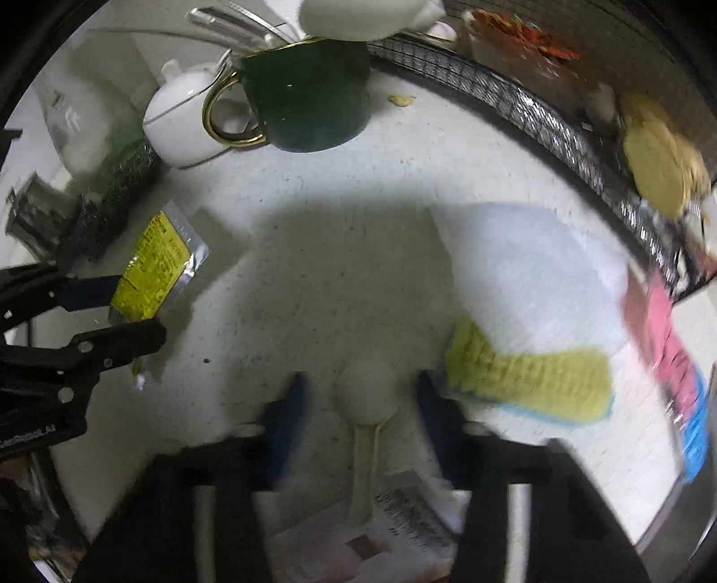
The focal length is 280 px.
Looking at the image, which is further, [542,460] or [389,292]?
[389,292]

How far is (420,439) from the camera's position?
12.9 centimetres

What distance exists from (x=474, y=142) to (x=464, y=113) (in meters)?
0.049

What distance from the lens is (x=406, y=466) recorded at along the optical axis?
125mm

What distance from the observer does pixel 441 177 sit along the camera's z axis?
0.178 m

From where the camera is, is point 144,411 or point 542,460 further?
point 144,411

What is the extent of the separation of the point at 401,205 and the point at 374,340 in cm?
9.2

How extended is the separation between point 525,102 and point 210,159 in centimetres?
28.9

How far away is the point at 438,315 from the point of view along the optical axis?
0.488 ft

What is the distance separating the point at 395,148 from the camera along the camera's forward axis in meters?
0.191

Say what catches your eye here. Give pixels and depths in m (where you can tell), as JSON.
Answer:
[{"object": "small white plastic spoon", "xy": [365, 399], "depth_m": 0.136}, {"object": "yellow brush", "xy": [533, 381]}, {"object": "white printed sachet", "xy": [403, 511]}]

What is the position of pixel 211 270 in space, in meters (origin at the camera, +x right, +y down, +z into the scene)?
(-0.106, -0.025, 0.174)

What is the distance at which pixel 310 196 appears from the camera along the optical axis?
0.601ft

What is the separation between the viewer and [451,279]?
0.505 ft

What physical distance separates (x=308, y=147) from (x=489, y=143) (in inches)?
6.04

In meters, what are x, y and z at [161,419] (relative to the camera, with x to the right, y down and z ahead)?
(-0.141, 0.080, 0.144)

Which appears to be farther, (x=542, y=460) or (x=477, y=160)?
(x=477, y=160)

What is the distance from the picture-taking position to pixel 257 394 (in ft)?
0.474
